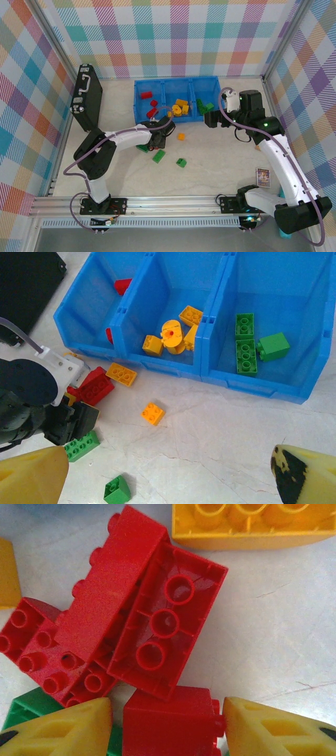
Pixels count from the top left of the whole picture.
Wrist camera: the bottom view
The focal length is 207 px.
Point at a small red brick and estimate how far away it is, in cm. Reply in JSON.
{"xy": [168, 714], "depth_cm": 8.2}
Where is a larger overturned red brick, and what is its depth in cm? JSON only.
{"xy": [158, 625], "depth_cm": 9.1}
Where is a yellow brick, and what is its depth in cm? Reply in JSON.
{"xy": [252, 525], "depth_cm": 8.7}
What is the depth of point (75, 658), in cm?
9.6
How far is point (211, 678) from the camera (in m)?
0.112
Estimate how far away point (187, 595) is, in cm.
9.0
